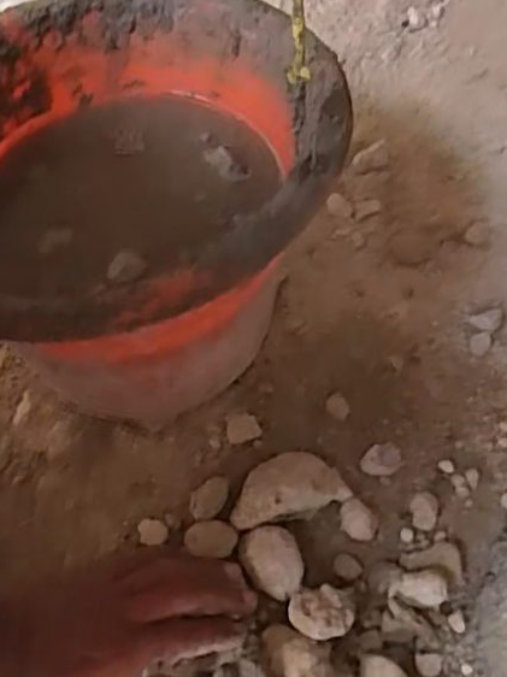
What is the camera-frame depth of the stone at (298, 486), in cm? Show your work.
Edges: (229, 519), (351, 490)
True size parallel to the image plane ≈ 8.1 cm
Size in pixels = √((351 − 229)² + (519 − 490)²) = 125 px
Focal length ≈ 750 px
Depth = focal length × true size ÷ size in pixels = 750 × 8.1 ÷ 125 = 48.6 cm
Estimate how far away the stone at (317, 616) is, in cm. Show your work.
Edges: (287, 612), (355, 612)
True size parallel to the image plane ≈ 3.9 cm
Size in pixels = 355 − 287 = 68 px
Depth = focal length × true size ÷ size in pixels = 750 × 3.9 ÷ 68 = 43.0 cm
